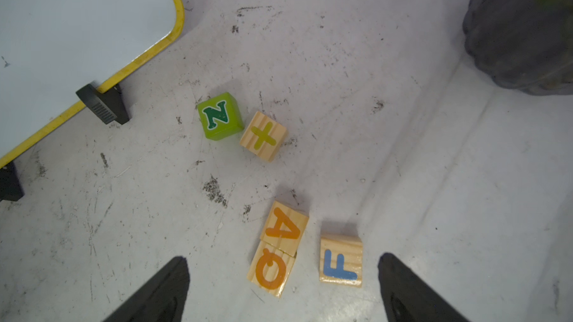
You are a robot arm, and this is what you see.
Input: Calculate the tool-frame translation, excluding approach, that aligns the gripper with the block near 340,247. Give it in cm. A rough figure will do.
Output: Right by 4 centimetres / down by 4 centimetres.
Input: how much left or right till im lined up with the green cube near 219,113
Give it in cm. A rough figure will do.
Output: Left by 5 centimetres.
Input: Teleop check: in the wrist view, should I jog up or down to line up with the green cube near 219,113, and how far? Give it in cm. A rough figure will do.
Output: Up by 3 centimetres.
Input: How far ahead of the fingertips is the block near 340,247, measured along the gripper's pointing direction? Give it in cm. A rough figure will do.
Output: 5 centimetres.
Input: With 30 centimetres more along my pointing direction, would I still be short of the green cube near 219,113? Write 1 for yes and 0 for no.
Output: 0
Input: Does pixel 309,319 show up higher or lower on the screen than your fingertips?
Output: Lower.
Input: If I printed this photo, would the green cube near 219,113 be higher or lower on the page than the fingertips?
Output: Higher.
